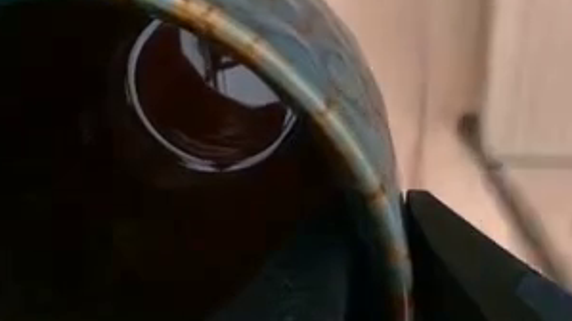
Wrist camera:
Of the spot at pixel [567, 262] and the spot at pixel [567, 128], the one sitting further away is the spot at pixel [567, 262].
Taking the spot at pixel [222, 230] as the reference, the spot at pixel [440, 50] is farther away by 0.134 meters.
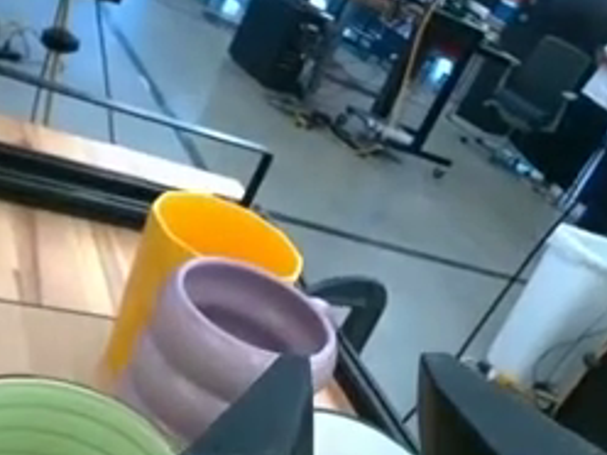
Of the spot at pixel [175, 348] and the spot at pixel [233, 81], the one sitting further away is the spot at pixel [233, 81].
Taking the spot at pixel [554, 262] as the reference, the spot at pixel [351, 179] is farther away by 1.372 meters.
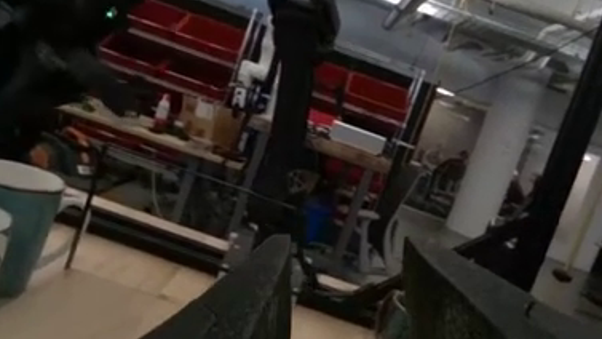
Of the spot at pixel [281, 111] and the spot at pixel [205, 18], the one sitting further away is the spot at pixel [205, 18].
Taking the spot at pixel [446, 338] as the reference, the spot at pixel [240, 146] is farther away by 2.976 meters.
